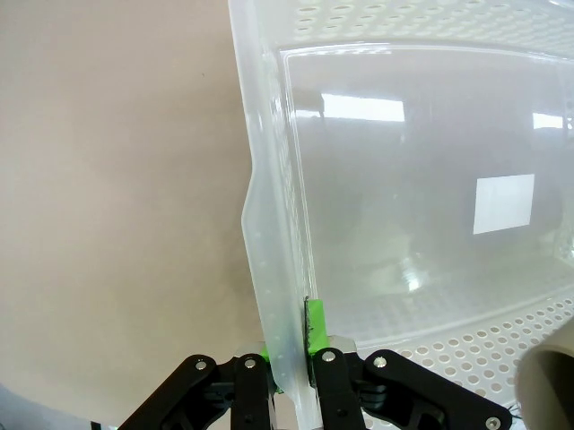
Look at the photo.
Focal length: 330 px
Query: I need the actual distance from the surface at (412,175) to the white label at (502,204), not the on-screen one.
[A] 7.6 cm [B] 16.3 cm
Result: A
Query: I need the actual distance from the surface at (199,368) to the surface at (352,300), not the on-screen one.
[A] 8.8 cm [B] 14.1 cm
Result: B
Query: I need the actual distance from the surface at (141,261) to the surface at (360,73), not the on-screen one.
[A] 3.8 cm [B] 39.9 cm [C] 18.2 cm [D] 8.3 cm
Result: C
